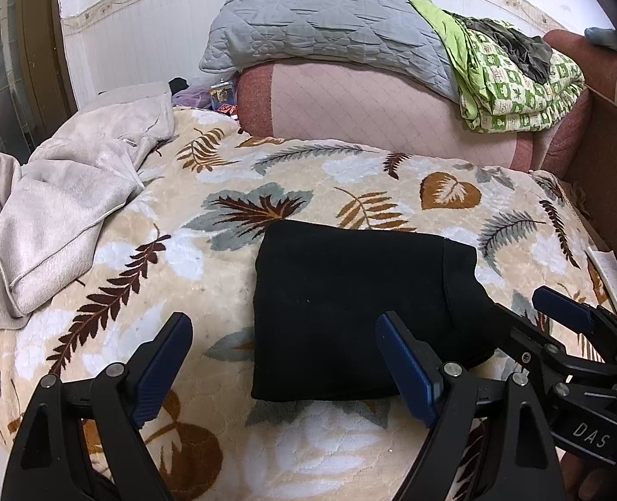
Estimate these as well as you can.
Let me know the depth of the spot at pixel (434, 437). [millimetres] Tell me briefly.
Answer:
The spot at pixel (434, 437) lies at roughly 48 millimeters from the camera.
Let me know the depth of the bed at (340, 455). [millimetres] Tell me briefly.
Answer:
The bed at (340, 455) lies at roughly 148 millimeters from the camera.
Let me know the depth of the spot at pixel (412, 177). [millimetres] Tell me briefly.
Answer:
The spot at pixel (412, 177) lies at roughly 426 millimeters from the camera.
Let me know the depth of the black pants at (357, 309). [millimetres] Tell me briefly.
Answer:
The black pants at (357, 309) lies at roughly 193 millimeters from the camera.
Let me know the depth of the spot at pixel (484, 132). [millimetres] Tell me briefly.
Answer:
The spot at pixel (484, 132) lies at roughly 454 millimeters from the camera.
Let me know the depth of the spot at pixel (447, 137). [millimetres] Tell me briefly.
Answer:
The spot at pixel (447, 137) lies at roughly 505 millimeters from the camera.
